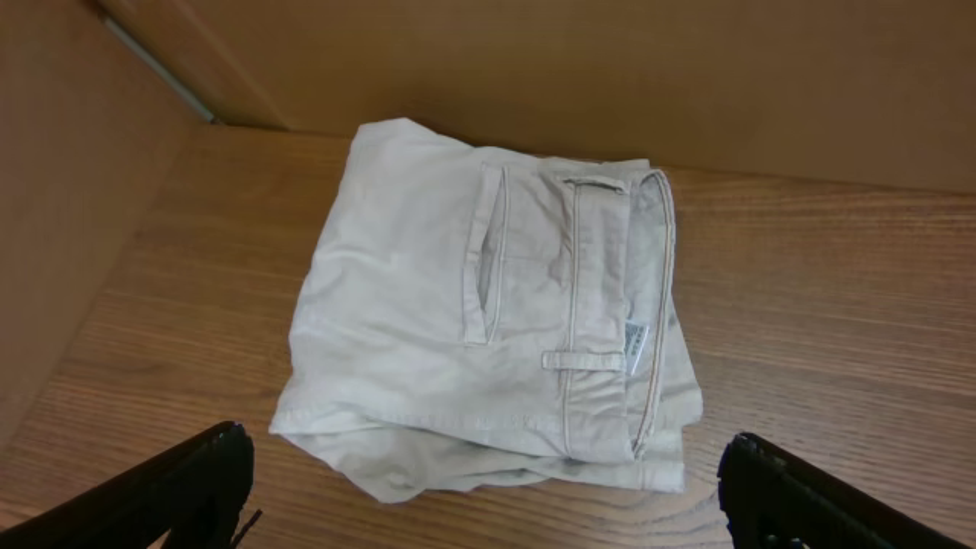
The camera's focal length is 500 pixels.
left or right from the jaws to the small white label at <635, 330>	Right.
range to the beige cloth at <493, 264> from gripper tips	28 cm.
remaining TCP advance to the small white label at <635, 330>	23 cm.
